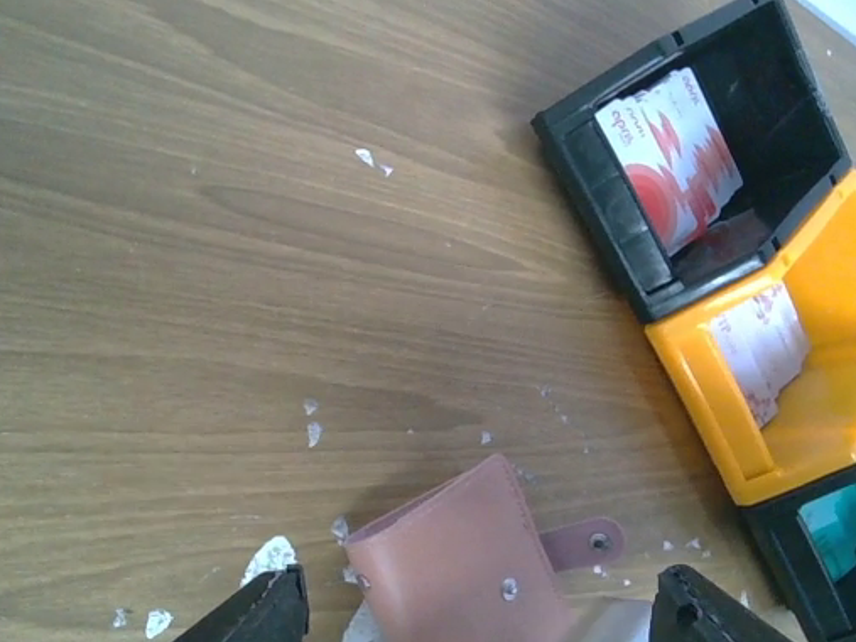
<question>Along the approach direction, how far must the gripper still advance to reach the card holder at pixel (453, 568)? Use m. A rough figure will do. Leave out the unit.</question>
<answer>0.13</answer>
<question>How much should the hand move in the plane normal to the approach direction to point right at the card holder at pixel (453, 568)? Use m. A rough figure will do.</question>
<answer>0.01 left and 0.11 down</answer>
